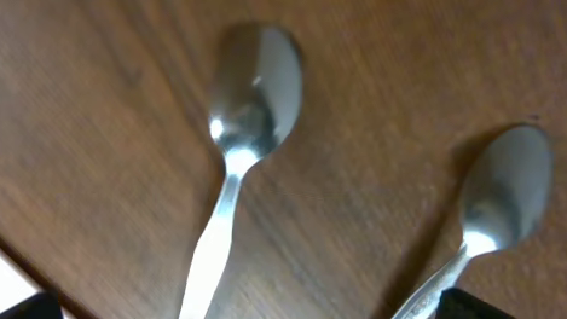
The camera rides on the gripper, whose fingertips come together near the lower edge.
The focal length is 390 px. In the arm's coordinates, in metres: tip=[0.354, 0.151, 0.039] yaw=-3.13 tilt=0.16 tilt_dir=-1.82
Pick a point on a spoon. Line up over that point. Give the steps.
Spoon: pixel (505, 191)
Spot straight below the gripper: (244, 225)
Error right in the picture ≈ 0.094 m
Error up in the picture ≈ 0.014 m
Picture right, in the arm's axes = (cos(yaw), sin(yaw)) = (cos(-3.13), sin(-3.13)) = (-1.000, -0.012)
Picture up, in the arm's axes = (-sin(yaw), cos(yaw)) = (0.012, -1.000)
Move = error right · picture right + error up · picture up = 0.094 · (-1.000, -0.012) + 0.014 · (0.012, -1.000) = (-0.094, -0.015) m
Goal = tip + move = (0.354, 0.151) + (-0.094, -0.015) = (0.260, 0.136) m
Length of the move = √((-0.094)² + (-0.015)²) = 0.095 m
Lined up before moving (within 0.02 m)? 0.095 ≥ 0.02, so no
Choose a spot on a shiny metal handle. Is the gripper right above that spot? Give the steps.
Shiny metal handle: pixel (212, 249)
Spot straight below the gripper: (244, 225)
Error right in the picture ≈ -0.011 m
Error up in the picture ≈ -0.009 m
Picture right, in the arm's axes = (cos(yaw), sin(yaw)) = (cos(-3.13), sin(-3.13)) = (-1.000, -0.012)
Picture up, in the arm's axes = (-sin(yaw), cos(yaw)) = (0.012, -1.000)
Move = error right · picture right + error up · picture up = -0.011 · (-1.000, -0.012) + (-0.009) · (0.012, -1.000) = (0.011, 0.009) m
Goal = tip + move = (0.354, 0.151) + (0.011, 0.009) = (0.365, 0.160) m
Length of the move = √(0.011² + 0.009²) = 0.014 m
Lined up (within 0.02 m)? 0.014 < 0.02, so yes
